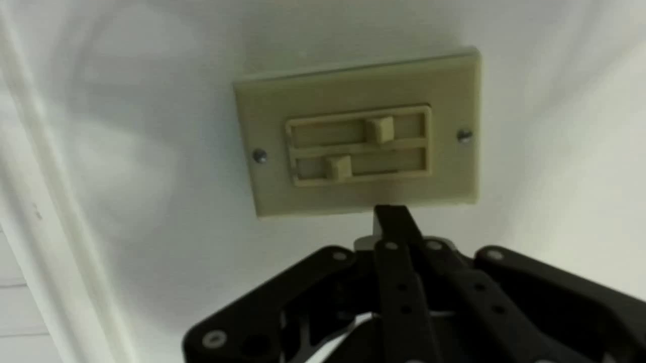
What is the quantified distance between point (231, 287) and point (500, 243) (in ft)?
0.603

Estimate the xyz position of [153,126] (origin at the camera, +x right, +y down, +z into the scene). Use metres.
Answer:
(-0.104, -0.034, 0.225)

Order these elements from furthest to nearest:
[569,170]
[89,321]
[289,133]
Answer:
[89,321] → [569,170] → [289,133]

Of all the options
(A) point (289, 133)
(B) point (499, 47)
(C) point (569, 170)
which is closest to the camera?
(A) point (289, 133)

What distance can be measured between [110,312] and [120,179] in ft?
0.360

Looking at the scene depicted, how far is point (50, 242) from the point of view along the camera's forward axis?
247 mm

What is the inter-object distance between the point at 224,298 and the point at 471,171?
7.54 inches

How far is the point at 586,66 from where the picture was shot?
0.638ft

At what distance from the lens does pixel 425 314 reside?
0.087 m

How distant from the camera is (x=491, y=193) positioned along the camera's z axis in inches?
8.81

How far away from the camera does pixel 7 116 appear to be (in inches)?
8.65

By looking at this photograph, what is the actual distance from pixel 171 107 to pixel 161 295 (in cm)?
14.0

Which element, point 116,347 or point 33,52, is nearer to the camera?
point 33,52

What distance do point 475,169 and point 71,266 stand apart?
10.45 inches

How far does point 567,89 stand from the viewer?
0.199 metres

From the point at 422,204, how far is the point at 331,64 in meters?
0.084

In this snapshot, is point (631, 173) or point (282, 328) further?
point (631, 173)

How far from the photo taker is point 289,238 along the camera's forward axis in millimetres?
245

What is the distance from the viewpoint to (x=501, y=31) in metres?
0.192

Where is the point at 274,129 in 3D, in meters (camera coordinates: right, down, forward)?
(-0.024, -0.026, 0.177)

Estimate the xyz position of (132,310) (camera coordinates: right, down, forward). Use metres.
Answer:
(-0.144, 0.096, 0.278)

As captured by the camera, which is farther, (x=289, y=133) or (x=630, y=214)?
(x=630, y=214)

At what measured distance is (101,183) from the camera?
241 millimetres
